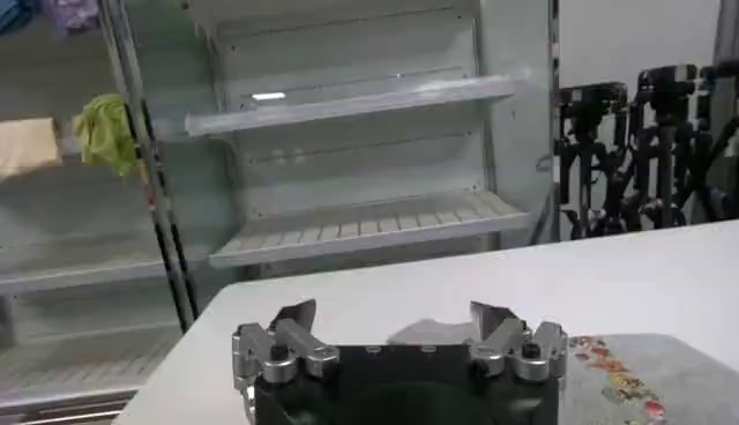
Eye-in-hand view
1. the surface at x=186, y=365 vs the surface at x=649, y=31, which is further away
the surface at x=649, y=31
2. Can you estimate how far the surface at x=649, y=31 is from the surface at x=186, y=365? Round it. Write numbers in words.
one hundred ninety-four centimetres
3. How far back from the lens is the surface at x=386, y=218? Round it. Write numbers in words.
one hundred twenty-one centimetres
